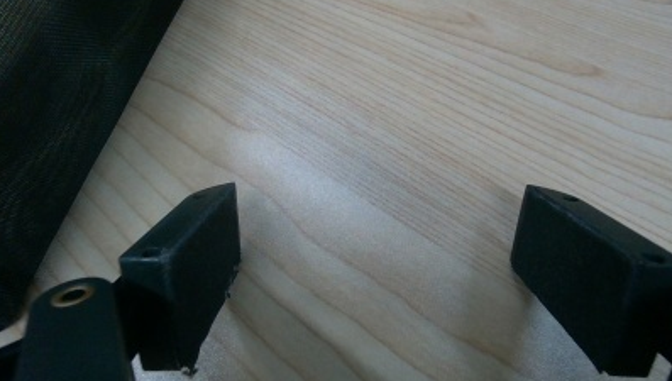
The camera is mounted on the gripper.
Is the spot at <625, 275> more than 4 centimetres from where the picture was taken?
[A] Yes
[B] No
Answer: A
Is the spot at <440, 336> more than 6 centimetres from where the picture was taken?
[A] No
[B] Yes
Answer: B
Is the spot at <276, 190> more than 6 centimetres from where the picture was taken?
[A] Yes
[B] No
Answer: A
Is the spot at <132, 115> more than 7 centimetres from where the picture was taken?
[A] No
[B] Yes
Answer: B
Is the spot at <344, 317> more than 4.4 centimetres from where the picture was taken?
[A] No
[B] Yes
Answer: B
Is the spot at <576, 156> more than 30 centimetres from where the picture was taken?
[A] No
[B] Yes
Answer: A
